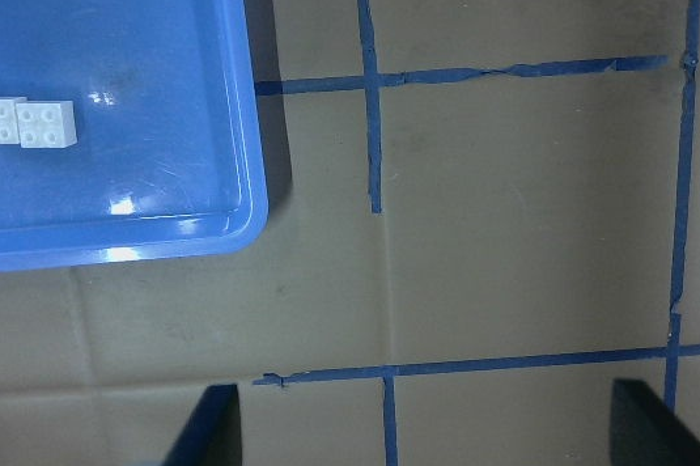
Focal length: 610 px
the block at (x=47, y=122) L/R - Left
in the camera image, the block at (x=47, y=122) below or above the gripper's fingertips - Above
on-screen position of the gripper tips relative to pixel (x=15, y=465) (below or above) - Above
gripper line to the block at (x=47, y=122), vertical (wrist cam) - Up 7.1 cm
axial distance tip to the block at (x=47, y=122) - 27.9 cm
